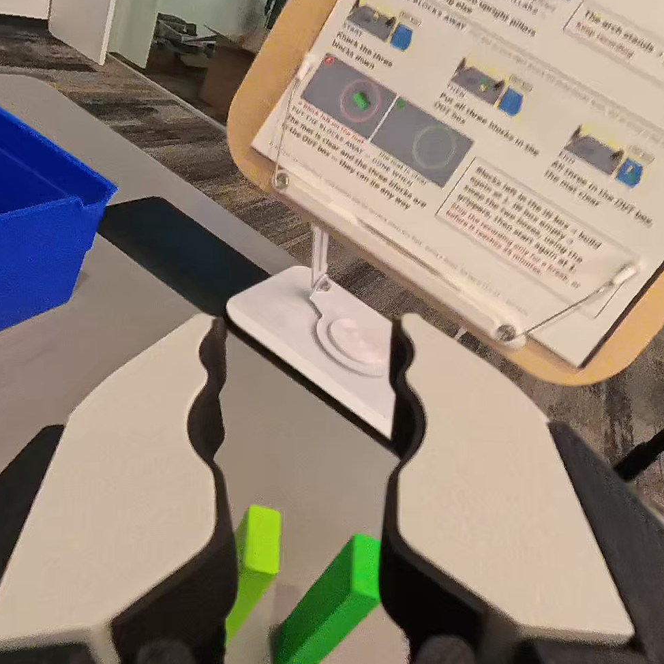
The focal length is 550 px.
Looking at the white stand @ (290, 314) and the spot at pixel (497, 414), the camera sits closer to the spot at pixel (497, 414).
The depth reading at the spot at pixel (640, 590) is 67 millimeters.
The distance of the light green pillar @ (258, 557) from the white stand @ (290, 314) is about 327 millimeters.
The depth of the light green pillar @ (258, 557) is 218 millimeters.
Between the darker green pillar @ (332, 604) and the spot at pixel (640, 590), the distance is 196 millimeters.
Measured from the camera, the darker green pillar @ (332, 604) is 237 millimeters away.
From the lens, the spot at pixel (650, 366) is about 3100 millimeters away.
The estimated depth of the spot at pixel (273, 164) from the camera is 419 millimeters.
